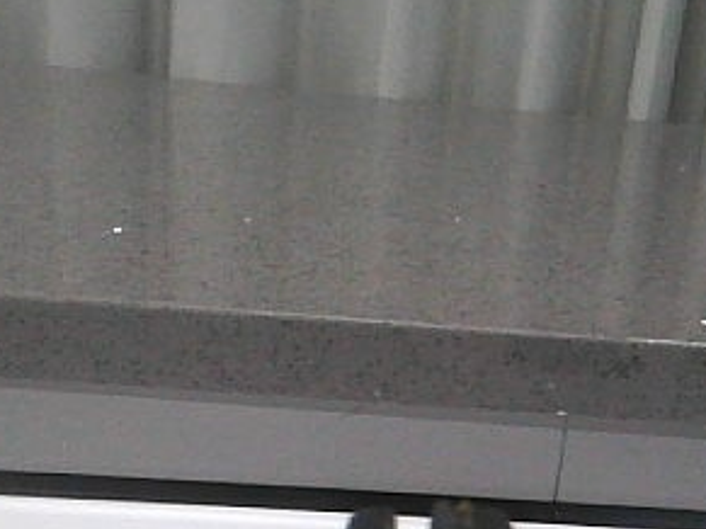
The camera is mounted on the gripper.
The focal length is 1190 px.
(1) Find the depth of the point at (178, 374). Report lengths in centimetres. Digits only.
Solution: 53.5
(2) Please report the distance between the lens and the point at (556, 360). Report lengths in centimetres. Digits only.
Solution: 52.7
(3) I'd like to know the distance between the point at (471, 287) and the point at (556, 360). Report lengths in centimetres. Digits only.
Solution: 7.1
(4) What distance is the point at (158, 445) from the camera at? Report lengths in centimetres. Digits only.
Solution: 55.1
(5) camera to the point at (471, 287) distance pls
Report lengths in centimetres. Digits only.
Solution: 58.2
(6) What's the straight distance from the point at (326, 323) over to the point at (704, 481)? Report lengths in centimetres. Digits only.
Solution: 19.9
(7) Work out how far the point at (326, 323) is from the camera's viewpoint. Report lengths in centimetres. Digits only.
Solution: 52.4
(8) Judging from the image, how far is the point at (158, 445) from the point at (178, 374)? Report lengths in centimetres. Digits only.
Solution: 3.9
